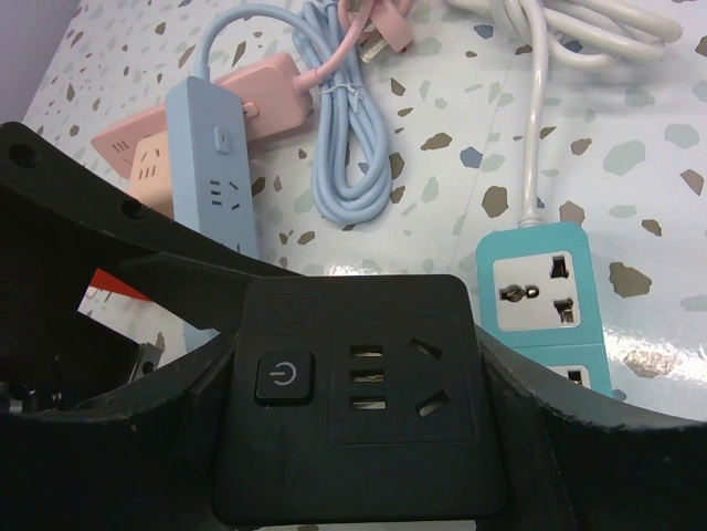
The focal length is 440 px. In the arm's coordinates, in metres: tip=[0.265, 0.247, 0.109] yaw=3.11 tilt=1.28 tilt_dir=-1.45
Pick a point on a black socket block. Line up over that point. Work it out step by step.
Black socket block: at (359, 387)
Spot straight below the gripper: (358, 324)
Gap right in the picture: about 0.023 m
Gap up in the picture: about -0.026 m
Picture right, in the arm's axes = (cos(yaw), sin(yaw)) = (cos(3.11), sin(3.11)) = (-1.000, 0.032)
Picture up, in the arm's axes = (-sin(yaw), cos(yaw)) = (-0.032, -1.000)
Move = gap right * picture right + gap up * picture up = 0.023 * (-1.000, 0.032) + (-0.026) * (-0.032, -1.000) = (-0.022, 0.027) m
Target = tip + move = (0.265, 0.247) + (-0.022, 0.027) = (0.243, 0.274) m
Distance to move = sqrt((-0.022)^2 + 0.027^2) = 0.035 m
Lined up before moving (within 0.02 m)? 0.035 >= 0.02, so no
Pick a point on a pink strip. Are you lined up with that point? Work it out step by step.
Pink strip: at (271, 94)
Spot straight below the gripper: (358, 324)
Gap right in the picture: about -0.088 m
Gap up in the picture: about 0.174 m
Picture right, in the arm's axes = (cos(yaw), sin(yaw)) = (cos(3.11), sin(3.11)) = (-1.000, 0.032)
Picture up, in the arm's axes = (-sin(yaw), cos(yaw)) = (-0.032, -1.000)
Move = gap right * picture right + gap up * picture up = -0.088 * (-1.000, 0.032) + 0.174 * (-0.032, -1.000) = (0.082, -0.177) m
Target = tip + move = (0.265, 0.247) + (0.082, -0.177) = (0.347, 0.070) m
Distance to move = sqrt(0.082^2 + (-0.177)^2) = 0.195 m
Lined up (within 0.02 m)? 0.195 >= 0.02, so no
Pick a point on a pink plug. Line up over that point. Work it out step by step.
Pink plug: at (387, 27)
Spot straight below the gripper: (358, 324)
Gap right in the picture: about -0.010 m, after correcting for the viewing angle (in raw pixels, the point is right of the landing spot)
Gap up in the picture: about 0.208 m
Picture right, in the arm's axes = (cos(yaw), sin(yaw)) = (cos(3.11), sin(3.11)) = (-1.000, 0.032)
Picture up, in the arm's axes = (-sin(yaw), cos(yaw)) = (-0.032, -1.000)
Move = gap right * picture right + gap up * picture up = -0.010 * (-1.000, 0.032) + 0.208 * (-0.032, -1.000) = (0.003, -0.208) m
Target = tip + move = (0.265, 0.247) + (0.003, -0.208) = (0.268, 0.039) m
Distance to move = sqrt(0.003^2 + (-0.208)^2) = 0.208 m
Lined up before moving (within 0.02 m)? 0.208 >= 0.02, so no
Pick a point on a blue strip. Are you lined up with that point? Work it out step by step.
Blue strip: at (215, 177)
Spot straight below the gripper: (358, 324)
Gap right in the picture: about -0.115 m
Gap up in the picture: about 0.112 m
Picture right, in the arm's axes = (cos(yaw), sin(yaw)) = (cos(3.11), sin(3.11)) = (-1.000, 0.032)
Picture up, in the arm's axes = (-sin(yaw), cos(yaw)) = (-0.032, -1.000)
Move = gap right * picture right + gap up * picture up = -0.115 * (-1.000, 0.032) + 0.112 * (-0.032, -1.000) = (0.111, -0.116) m
Target = tip + move = (0.265, 0.247) + (0.111, -0.116) = (0.376, 0.131) m
Distance to move = sqrt(0.111^2 + (-0.116)^2) = 0.161 m
Lined up (within 0.02 m)? 0.161 >= 0.02, so no
